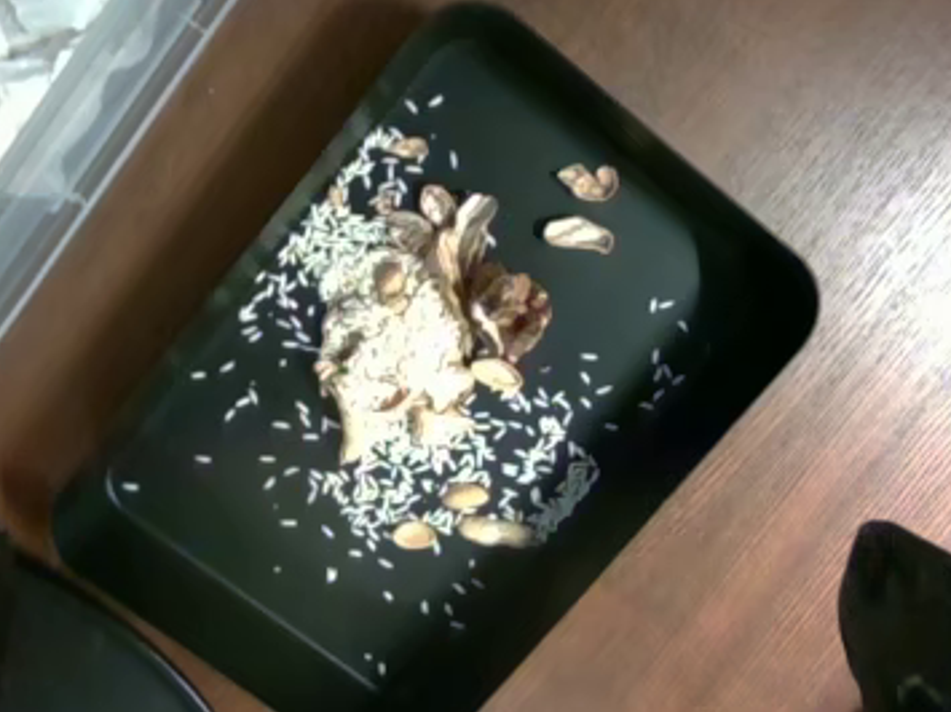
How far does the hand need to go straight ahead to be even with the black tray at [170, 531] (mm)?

~219 mm

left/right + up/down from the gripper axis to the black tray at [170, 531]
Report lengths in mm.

111 mm to the left, then 199 mm down

